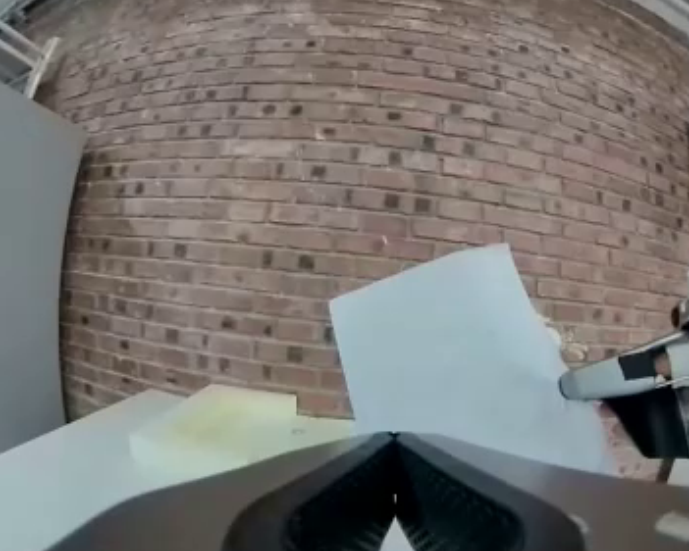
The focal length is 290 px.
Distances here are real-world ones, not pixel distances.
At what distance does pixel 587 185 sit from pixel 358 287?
29.66 inches

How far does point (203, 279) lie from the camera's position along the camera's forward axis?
0.797m

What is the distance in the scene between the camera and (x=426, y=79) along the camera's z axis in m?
0.757

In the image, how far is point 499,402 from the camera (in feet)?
0.665

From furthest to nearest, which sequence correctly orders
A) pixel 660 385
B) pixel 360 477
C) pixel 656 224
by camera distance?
1. pixel 656 224
2. pixel 660 385
3. pixel 360 477

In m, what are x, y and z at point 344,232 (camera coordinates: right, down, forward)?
(-0.001, -0.110, 0.758)

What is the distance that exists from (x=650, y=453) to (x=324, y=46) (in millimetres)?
1117

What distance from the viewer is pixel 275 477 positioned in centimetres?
7.2

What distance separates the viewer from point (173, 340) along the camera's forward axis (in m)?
0.800

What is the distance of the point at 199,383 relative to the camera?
786mm

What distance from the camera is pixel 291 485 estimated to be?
6.7cm

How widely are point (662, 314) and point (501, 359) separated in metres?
0.999

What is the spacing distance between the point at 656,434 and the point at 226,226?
0.901 meters

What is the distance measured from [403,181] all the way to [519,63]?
58.0 cm

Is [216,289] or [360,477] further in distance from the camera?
[216,289]

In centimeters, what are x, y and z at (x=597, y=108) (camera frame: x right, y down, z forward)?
(80.5, -58.2, 69.3)

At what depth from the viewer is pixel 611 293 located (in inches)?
26.12

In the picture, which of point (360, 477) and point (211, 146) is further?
point (211, 146)

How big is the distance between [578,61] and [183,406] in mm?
1565

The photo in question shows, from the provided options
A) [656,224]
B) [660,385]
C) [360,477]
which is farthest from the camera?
[656,224]

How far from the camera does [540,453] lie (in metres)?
0.173

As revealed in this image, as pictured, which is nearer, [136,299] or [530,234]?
[530,234]

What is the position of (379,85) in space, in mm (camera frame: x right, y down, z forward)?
(84, -546, 770)
